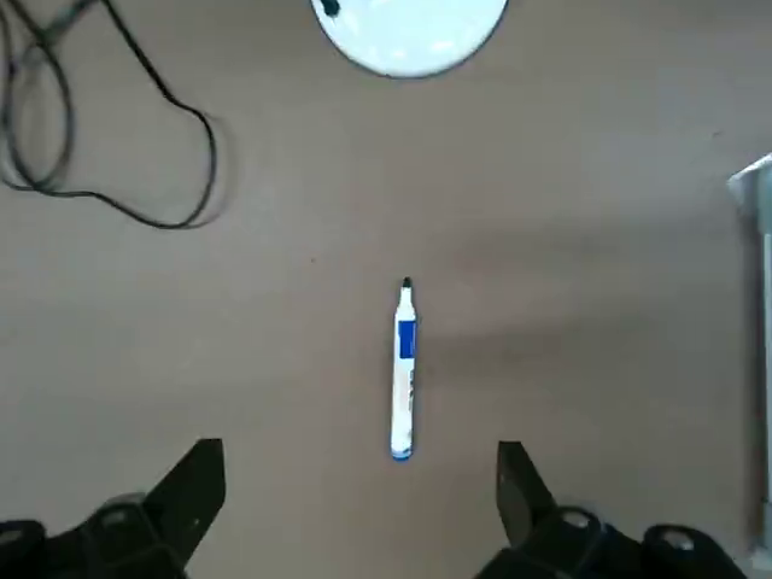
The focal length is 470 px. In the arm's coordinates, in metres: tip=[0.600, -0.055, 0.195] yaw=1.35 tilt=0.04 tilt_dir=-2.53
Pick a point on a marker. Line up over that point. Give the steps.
Marker: at (405, 322)
Where the gripper would land: (389, 338)
Offset right in the image ≈ 0.012 m
Offset up in the image ≈ 0.013 m
Image right, in the arm's axes = (cos(yaw), sin(yaw)) = (cos(1.35), sin(1.35)) = (0.219, 0.976)
Image up, in the arm's axes = (-sin(yaw), cos(yaw)) = (-0.976, 0.219)
Move = offset right × image right + offset up × image up = 0.012 × (0.219, 0.976) + 0.013 × (-0.976, 0.219) = (-0.010, 0.015) m
New position = tip + move = (0.600, -0.055) + (-0.010, 0.015) = (0.590, -0.040) m
Distance to move = √((-0.010)² + 0.015²) = 0.018 m
Already lined up (within 0.02 m)? 0.018 < 0.02, so yes
